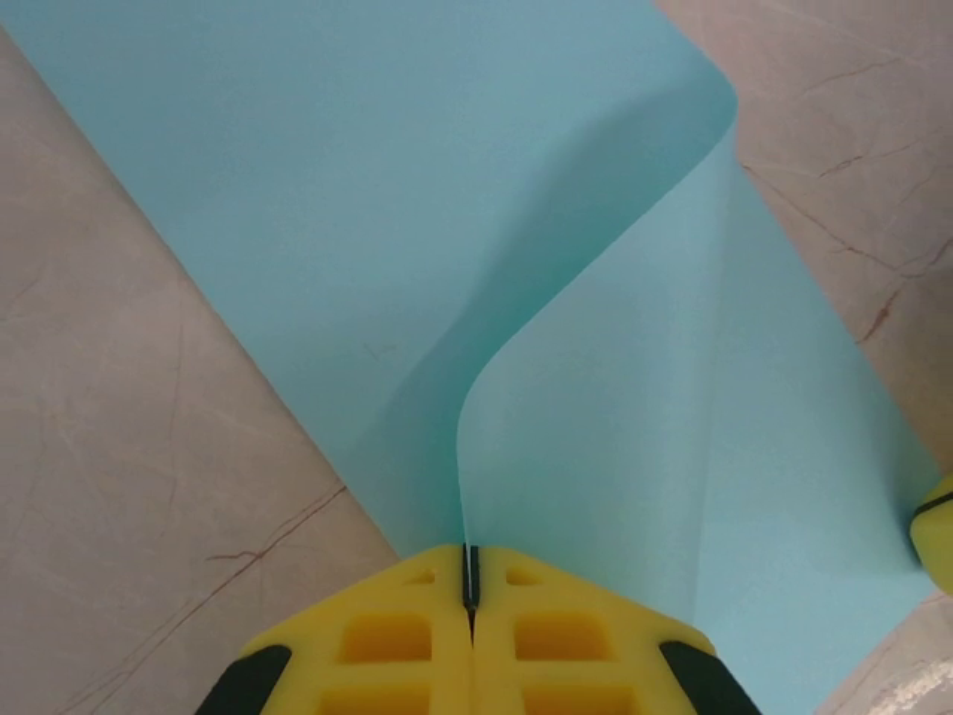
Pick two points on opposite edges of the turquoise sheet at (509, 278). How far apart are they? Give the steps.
Actual span ≈ 9.9 cm
Opposite edges: (307, 429), (734, 111)
Span in the image = √((734 - 307)² + (429 - 111)²) = 532 px
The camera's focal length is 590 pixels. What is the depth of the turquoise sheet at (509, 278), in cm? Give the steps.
Distance = focal length · actual span / span in the image = 590 · 9.9 / 532 = 11.0 cm
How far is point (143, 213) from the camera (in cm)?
9.2
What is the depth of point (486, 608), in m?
0.070
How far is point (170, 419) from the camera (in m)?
0.092
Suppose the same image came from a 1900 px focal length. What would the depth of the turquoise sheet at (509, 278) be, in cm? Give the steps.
Distance = focal length · actual span / span in the image = 1900 · 9.9 / 532 = 35.4 cm
